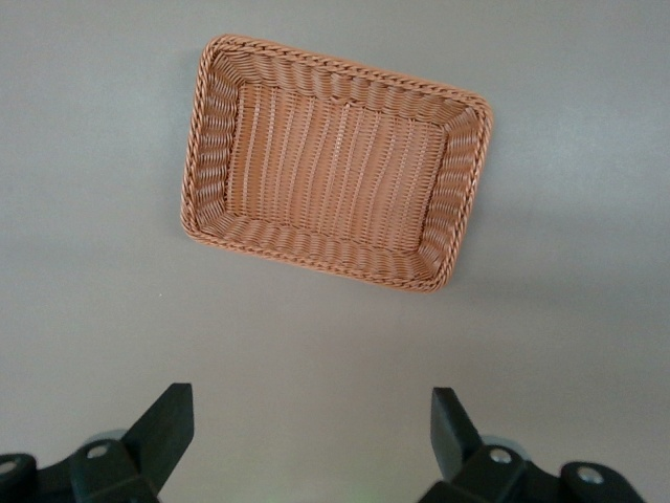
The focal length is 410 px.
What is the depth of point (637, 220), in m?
0.55
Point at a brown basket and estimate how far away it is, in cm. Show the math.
Position in the image: (338, 167)
Endpoints: (191, 131), (472, 200)
Span in the image = √((472 - 191)² + (200 - 131)²) = 289 px
True span ≈ 34.2 cm
Distance = focal length · true span / span in the image = 410 · 34.2 / 289 = 48.5 cm
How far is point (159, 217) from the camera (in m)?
0.56
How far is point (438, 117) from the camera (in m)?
0.51
